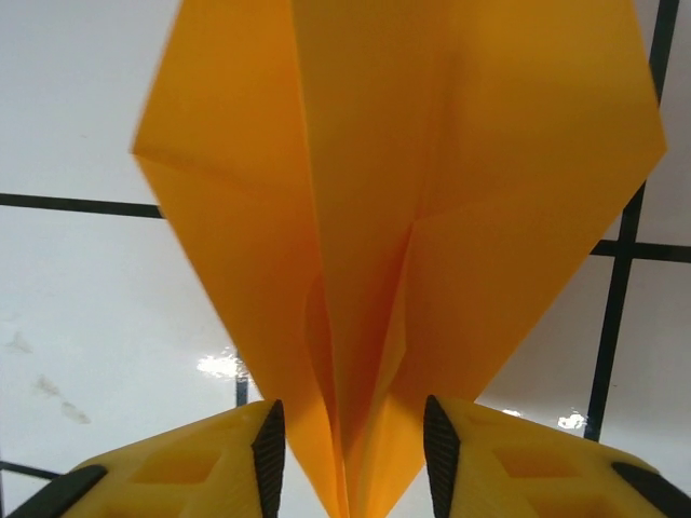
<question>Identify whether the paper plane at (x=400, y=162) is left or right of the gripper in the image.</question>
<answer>Right for the paper plane at (x=400, y=162).</answer>
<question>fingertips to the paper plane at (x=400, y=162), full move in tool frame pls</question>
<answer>Go 12 mm right, 47 mm up and 42 mm forward.</answer>
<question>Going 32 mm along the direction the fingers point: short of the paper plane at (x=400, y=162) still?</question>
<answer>Yes</answer>
